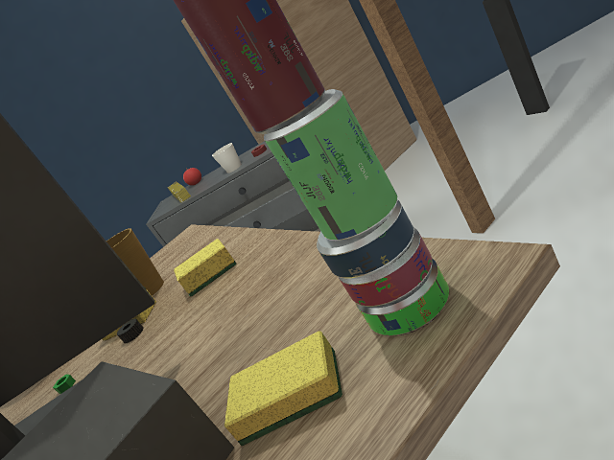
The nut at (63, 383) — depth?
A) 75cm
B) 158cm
A
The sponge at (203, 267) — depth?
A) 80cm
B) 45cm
A
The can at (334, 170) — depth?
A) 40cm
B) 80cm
A
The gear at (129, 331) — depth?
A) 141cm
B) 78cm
B
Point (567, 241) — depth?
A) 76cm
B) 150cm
B
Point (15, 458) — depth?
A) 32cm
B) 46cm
B
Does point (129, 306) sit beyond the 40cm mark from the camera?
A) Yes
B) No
A
